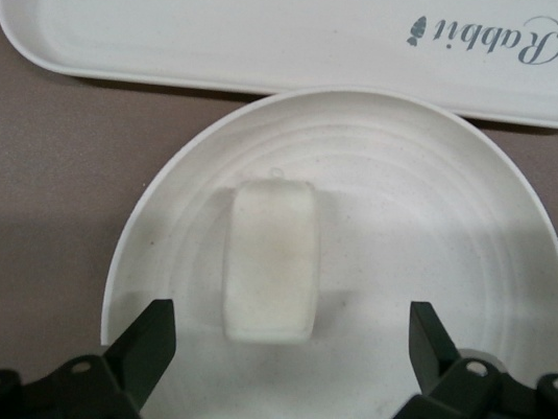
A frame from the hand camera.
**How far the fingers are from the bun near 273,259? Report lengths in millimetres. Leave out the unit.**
31

